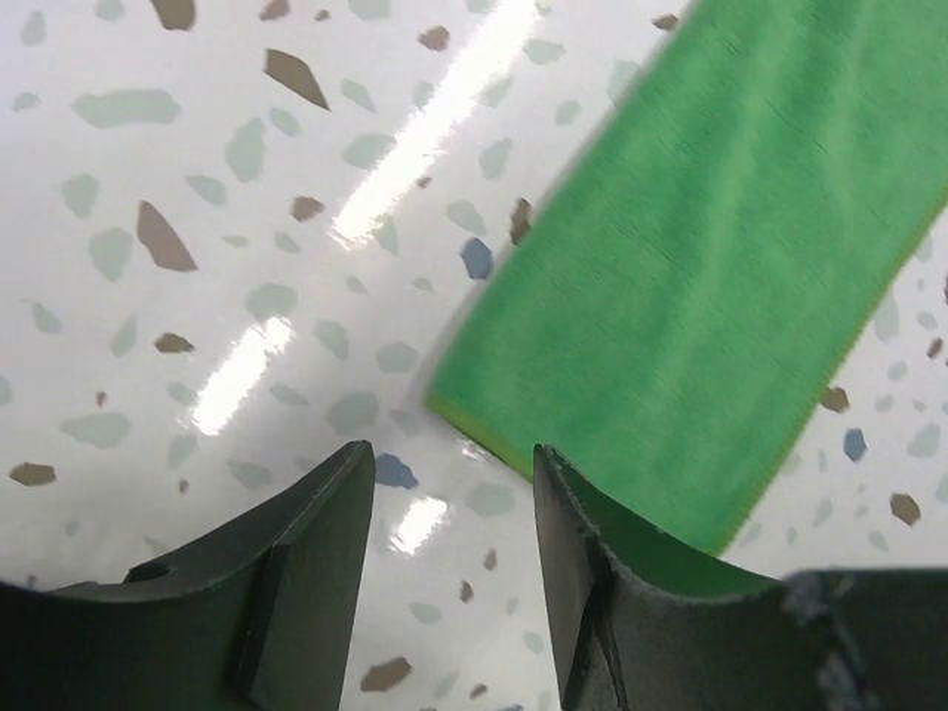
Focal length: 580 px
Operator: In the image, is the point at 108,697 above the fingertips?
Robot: no
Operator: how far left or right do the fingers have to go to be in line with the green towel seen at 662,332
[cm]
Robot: right 8.3 centimetres
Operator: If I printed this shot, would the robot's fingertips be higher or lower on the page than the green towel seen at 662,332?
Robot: lower
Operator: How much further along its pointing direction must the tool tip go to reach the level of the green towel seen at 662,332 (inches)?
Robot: ~3.4 inches
